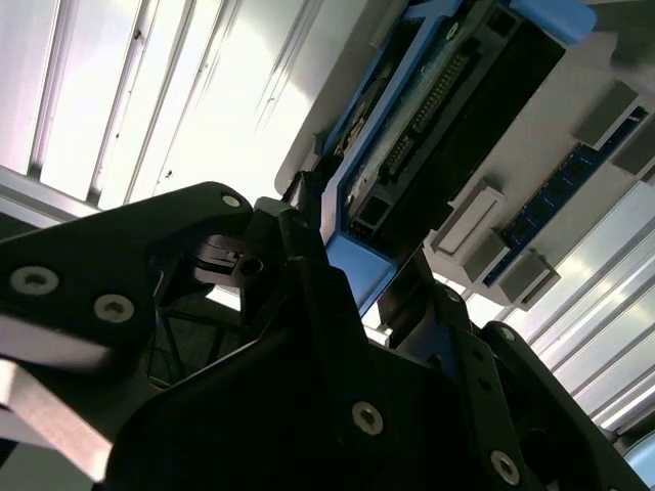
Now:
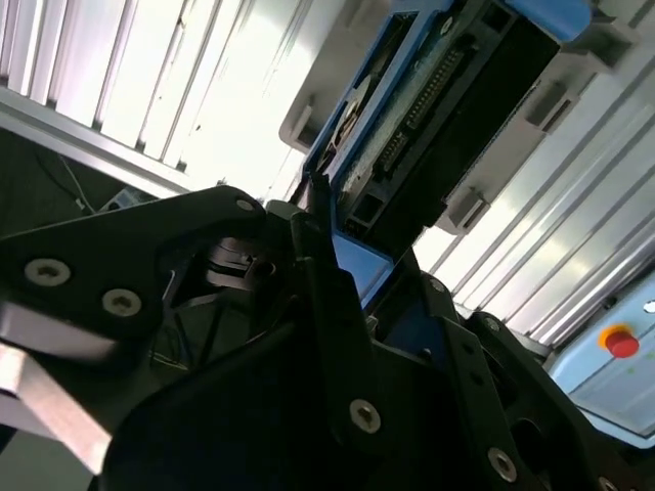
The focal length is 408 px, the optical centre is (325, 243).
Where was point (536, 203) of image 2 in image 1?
[613, 266]
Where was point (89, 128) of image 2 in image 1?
[24, 176]
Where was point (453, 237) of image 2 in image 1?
[502, 308]
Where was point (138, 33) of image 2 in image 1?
[81, 50]
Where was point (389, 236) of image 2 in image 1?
moved
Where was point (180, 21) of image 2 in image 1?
[139, 35]
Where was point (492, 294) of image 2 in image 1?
hidden
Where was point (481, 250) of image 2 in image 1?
[536, 322]
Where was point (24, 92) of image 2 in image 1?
out of view
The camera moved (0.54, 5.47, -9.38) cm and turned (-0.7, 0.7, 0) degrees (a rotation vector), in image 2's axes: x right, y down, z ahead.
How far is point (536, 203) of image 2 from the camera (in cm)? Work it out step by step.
Match in image 1: (613, 266)
Lens distortion: small
Corrected for the turn = (613, 266) rotated by (0.7, -0.7, 0) degrees = (605, 261)
Shift in x = 605 - 536 = 69 px
Pixels from centre = 605 - 325 = 280 px
Depth = (focal length * move right - pixels from centre * move ahead) / shift = (408 * 0.54 - 280 * (-9.38)) / 69 = (220.32 - (-2626.4)) / 69 = 2846.72 / 69 = 41.3 cm
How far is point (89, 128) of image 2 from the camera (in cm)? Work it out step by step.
Match in image 1: (24, 176)
Lens distortion: small
Corrected for the turn = (24, 176) rotated by (0.7, -0.7, 0) degrees = (16, 170)
Shift in x = 16 - 89 = -73 px
Pixels from centre = 16 - 325 = -309 px
Depth = (focal length * move right - pixels from centre * move ahead) / shift = (408 * 0.54 - (-309) * (-9.38)) / (-73) = (220.32 - 2898.42) / (-73) = -2678.1 / (-73) = 36.7 cm
